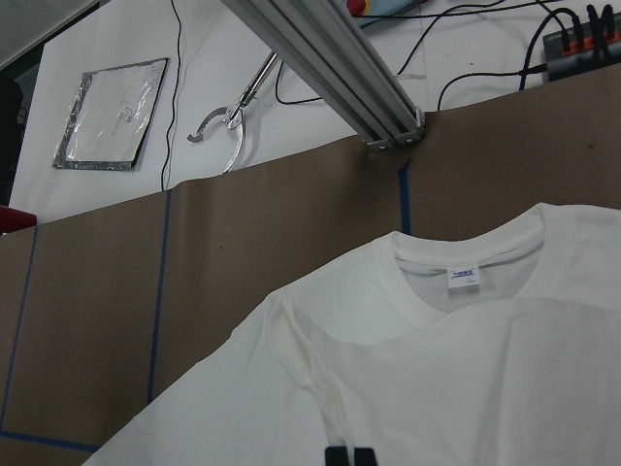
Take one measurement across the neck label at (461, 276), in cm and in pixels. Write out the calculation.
Physical span ≈ 3.0 cm
Edges: (447, 278), (478, 274)
Apparent span = √((478 − 447)² + (278 − 274)²) = 31 px
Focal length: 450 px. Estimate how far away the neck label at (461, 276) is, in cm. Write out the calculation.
Depth = focal length × physical span ÷ apparent span = 450 × 3.0 ÷ 31 = 43.5 cm
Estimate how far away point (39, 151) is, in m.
1.216
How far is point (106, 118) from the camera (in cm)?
107.7
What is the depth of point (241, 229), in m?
0.627
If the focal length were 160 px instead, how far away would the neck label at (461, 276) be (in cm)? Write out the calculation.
Depth = focal length × physical span ÷ apparent span = 160 × 3.0 ÷ 31 = 15.5 cm
